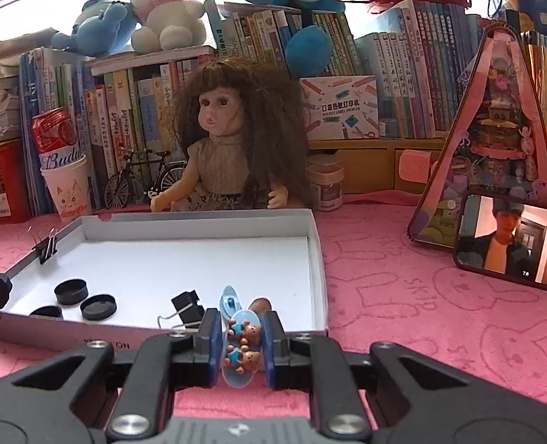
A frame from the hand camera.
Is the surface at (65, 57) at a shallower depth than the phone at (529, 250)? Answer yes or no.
No
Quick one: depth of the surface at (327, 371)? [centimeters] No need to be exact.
8 cm
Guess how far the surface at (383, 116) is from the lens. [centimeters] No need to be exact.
55 cm
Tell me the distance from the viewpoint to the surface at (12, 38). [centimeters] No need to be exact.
50 cm
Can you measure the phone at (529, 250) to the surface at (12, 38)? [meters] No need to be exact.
0.84 m
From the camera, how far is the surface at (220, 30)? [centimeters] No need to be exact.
54 cm
